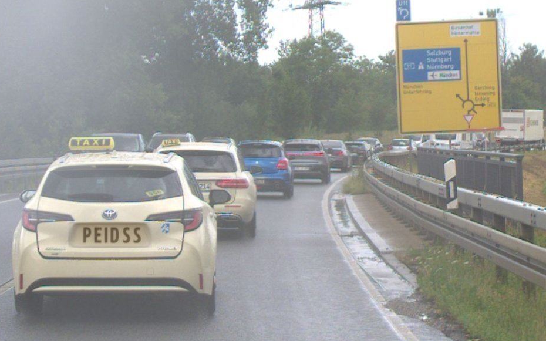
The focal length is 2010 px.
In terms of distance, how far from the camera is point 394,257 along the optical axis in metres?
26.2

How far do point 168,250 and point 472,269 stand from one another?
5.81 m

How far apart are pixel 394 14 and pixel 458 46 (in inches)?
113

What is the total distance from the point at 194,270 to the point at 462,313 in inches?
105

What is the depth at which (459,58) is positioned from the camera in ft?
264

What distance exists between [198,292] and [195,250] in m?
0.34

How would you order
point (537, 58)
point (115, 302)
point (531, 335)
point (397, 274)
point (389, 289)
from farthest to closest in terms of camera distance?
point (537, 58) > point (397, 274) > point (389, 289) > point (115, 302) > point (531, 335)

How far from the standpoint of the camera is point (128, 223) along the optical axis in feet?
54.1

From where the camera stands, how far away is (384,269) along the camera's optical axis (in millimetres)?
24051

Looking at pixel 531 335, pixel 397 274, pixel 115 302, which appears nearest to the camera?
pixel 531 335

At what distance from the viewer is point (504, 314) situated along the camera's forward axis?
17.2 metres

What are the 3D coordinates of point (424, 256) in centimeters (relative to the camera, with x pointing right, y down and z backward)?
(187, 106, -2494)

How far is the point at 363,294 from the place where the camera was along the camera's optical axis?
2039 cm

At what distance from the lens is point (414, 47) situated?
263 feet

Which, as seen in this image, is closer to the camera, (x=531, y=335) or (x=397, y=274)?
(x=531, y=335)

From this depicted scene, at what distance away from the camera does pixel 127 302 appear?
16.1m

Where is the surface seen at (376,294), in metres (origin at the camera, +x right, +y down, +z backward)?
(1.05, 1.24, -20.41)

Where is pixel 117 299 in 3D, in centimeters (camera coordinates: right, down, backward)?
(-128, 106, -1653)

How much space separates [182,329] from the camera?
1662 centimetres

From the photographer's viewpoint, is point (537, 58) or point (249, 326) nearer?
point (249, 326)

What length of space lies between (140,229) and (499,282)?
5.03m

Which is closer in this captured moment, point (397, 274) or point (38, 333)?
point (38, 333)

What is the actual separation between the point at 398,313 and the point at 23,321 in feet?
11.9
